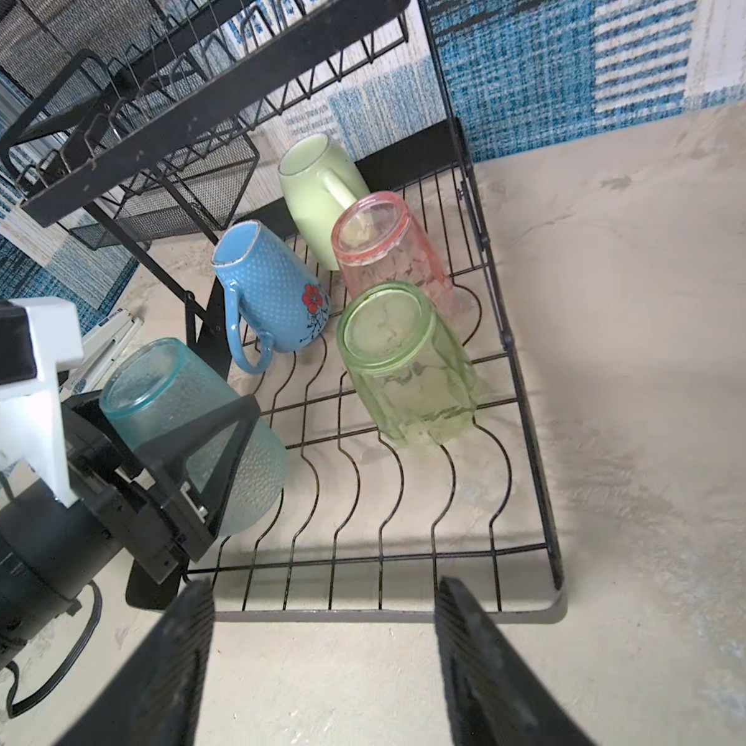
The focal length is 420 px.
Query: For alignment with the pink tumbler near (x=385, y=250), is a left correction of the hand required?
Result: No
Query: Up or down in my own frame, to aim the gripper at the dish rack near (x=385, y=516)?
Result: down
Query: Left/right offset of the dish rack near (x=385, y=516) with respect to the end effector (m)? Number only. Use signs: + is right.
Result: 0.045
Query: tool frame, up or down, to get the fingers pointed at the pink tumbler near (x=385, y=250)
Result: up
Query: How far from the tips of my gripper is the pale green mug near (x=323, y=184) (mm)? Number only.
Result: 353
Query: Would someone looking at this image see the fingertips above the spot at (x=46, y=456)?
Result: No
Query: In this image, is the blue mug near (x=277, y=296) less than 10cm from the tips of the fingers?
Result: No
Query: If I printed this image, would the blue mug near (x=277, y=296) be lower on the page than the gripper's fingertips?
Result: No
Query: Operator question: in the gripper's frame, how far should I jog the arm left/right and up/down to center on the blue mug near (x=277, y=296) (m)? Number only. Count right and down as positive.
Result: -0.044, 0.026
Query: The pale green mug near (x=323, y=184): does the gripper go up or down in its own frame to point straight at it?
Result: up
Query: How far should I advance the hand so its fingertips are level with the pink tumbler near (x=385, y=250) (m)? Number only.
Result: 0.247
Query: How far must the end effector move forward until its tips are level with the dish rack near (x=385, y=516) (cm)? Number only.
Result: 17.4
